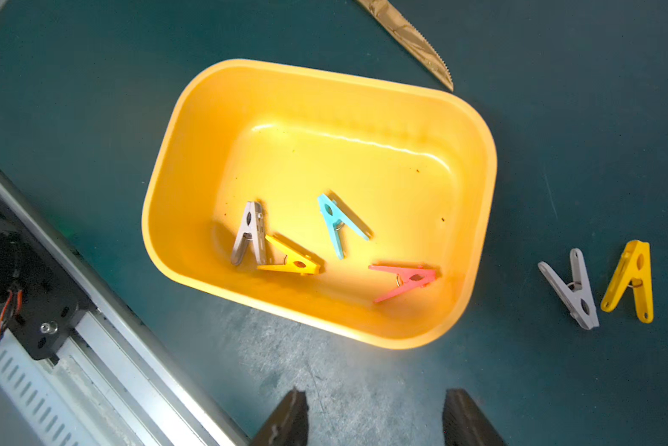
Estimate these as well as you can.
Query: Lateral shift needed to align the end effector with the shallow yellow plastic storage box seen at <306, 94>? Answer in metres.
Result: 0.056 left
Query: How should I move, left or right, to get my gripper in line with the grey clothespin seen at <249, 233>?
Result: left
Query: After going 0.073 m forward, am I still short of the grey clothespin seen at <249, 233>?
Result: yes
Query: fingertips—the yellow clothespin seen at <290, 257> distance? Answer in metres. Leave out the unit.
Result: 0.180
